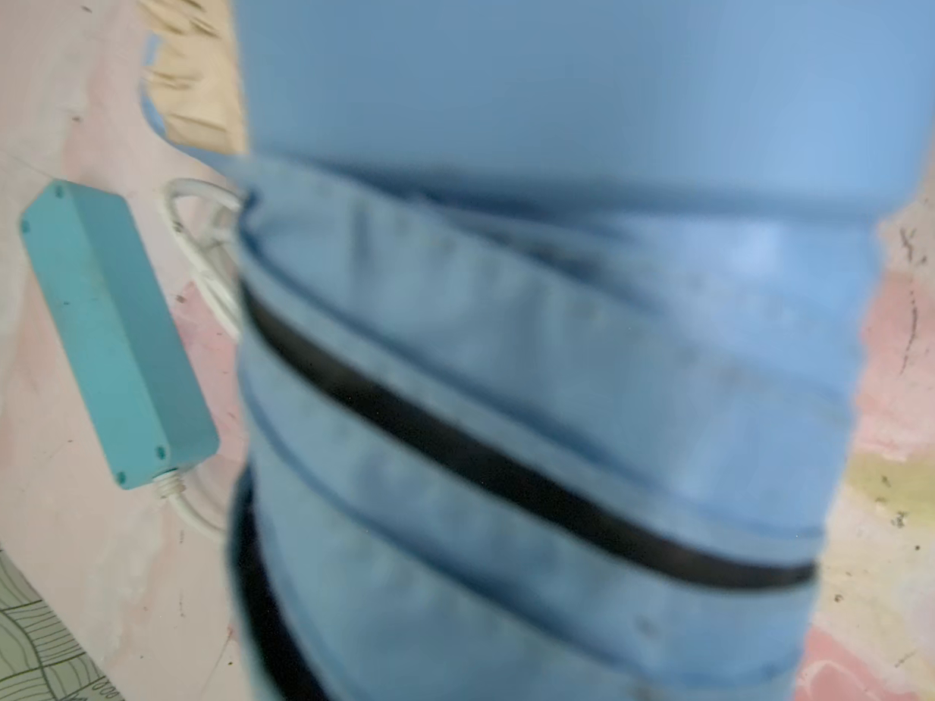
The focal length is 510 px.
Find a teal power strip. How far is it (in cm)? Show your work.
Pixel: (149, 413)
Endpoints: (59, 180), (171, 470)
Apparent span = √((171 - 59)² + (470 - 180)²) = 311 px
Actual span ≈ 16.5 cm
Depth = focal length × actual span / apparent span = 510 × 16.5 / 311 = 27.1 cm
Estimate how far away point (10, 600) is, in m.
0.411
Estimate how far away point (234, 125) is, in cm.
16.3
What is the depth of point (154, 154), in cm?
29.4
